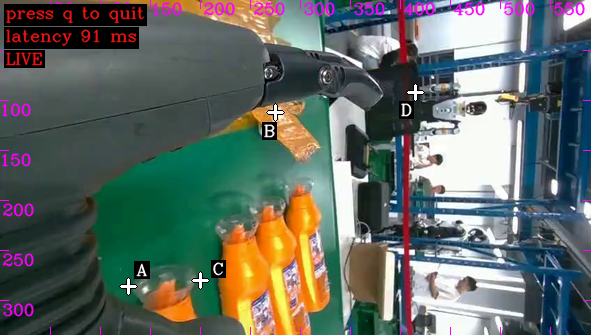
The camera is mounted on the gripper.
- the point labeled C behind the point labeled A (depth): 10.0 centimetres.
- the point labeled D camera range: 189.0 centimetres.
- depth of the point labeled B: 55.4 centimetres.
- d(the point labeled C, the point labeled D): 182.5 centimetres.
